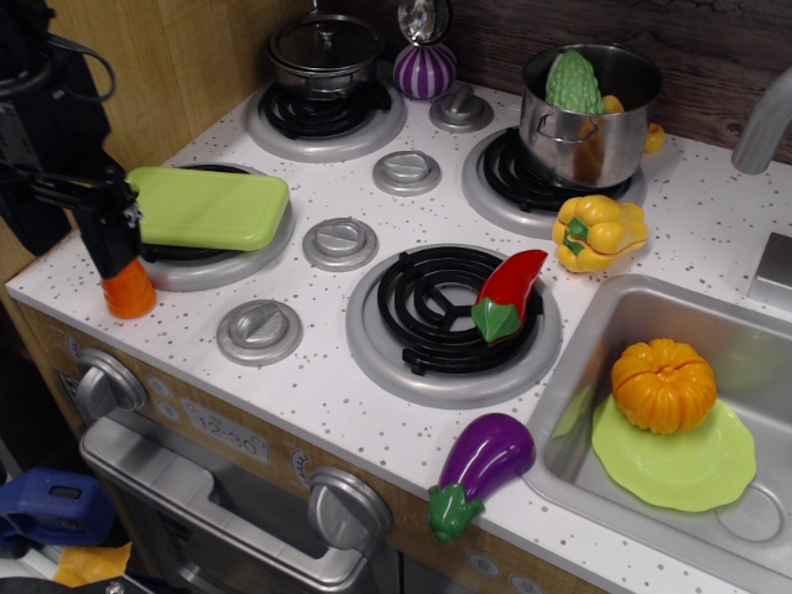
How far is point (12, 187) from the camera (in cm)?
38.9
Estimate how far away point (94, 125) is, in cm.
37.4
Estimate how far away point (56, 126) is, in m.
0.354
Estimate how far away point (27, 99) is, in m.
0.336
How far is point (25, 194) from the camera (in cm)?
39.1
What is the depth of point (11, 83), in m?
0.324
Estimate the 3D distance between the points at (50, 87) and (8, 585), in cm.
21.5
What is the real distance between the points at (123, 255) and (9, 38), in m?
0.117
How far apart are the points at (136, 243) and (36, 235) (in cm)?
6.0
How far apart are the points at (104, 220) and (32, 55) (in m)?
0.079
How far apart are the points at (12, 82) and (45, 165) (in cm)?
4.3
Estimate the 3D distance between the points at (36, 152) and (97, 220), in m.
0.040
